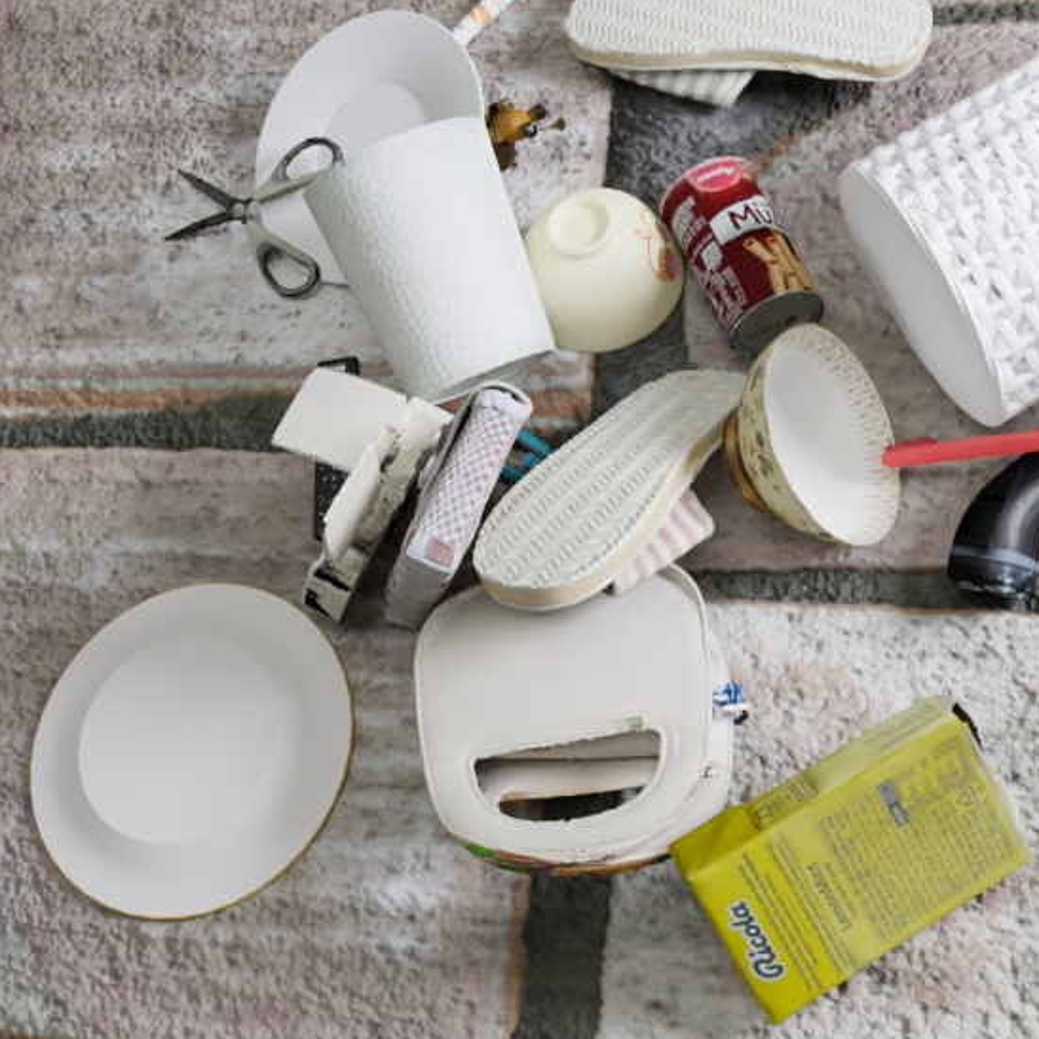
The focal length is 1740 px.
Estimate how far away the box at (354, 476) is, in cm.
110.1
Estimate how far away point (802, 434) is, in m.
1.054
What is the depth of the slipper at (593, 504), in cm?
108.2
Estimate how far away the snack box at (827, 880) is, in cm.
96.9
